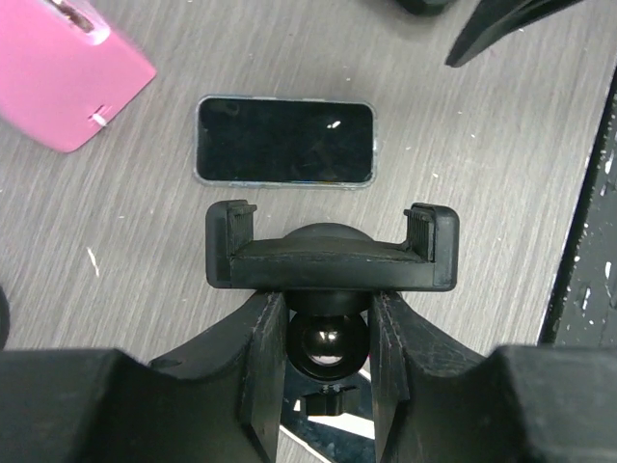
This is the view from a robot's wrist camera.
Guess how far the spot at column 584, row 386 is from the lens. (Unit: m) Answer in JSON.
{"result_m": 0.031}
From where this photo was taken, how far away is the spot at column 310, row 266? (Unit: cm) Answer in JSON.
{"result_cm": 11.8}
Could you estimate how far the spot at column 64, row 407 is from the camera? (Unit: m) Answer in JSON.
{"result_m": 0.032}
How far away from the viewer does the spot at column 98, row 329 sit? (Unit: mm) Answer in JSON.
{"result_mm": 345}
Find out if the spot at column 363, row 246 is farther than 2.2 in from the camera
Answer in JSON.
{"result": true}
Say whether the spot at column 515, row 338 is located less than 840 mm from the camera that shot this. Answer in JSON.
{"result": true}
